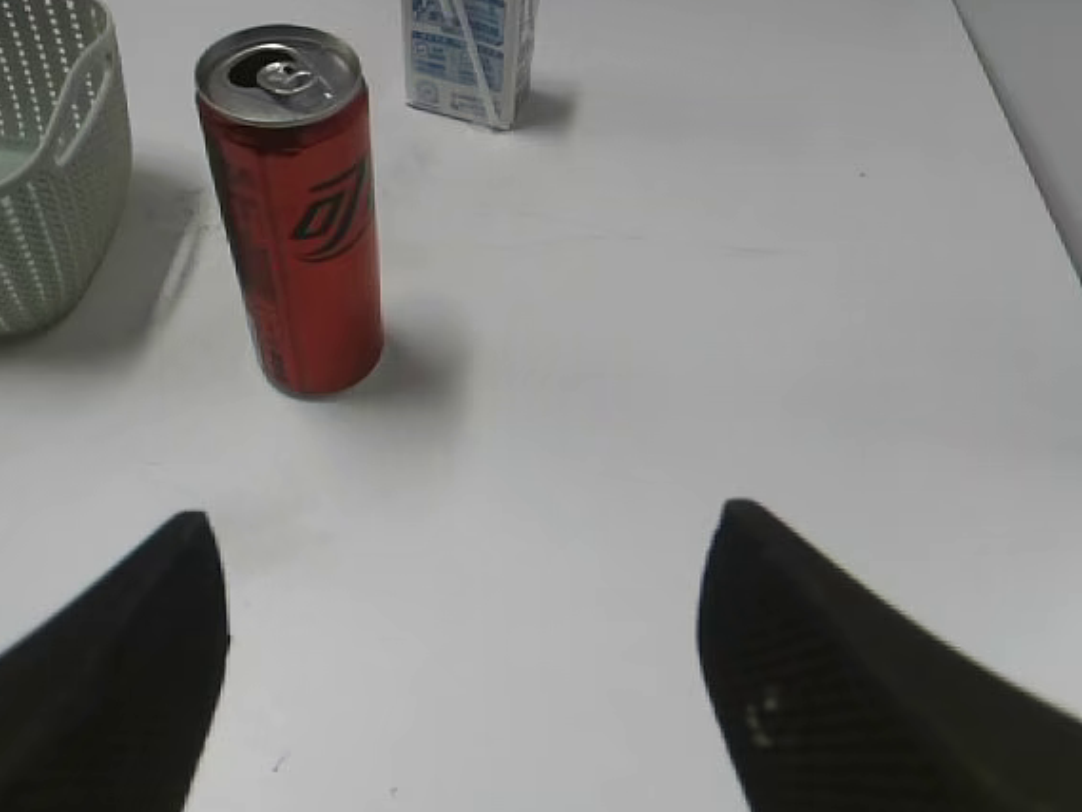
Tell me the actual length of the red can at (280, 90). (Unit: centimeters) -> 13.9 cm
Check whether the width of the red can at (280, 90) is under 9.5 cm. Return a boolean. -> true
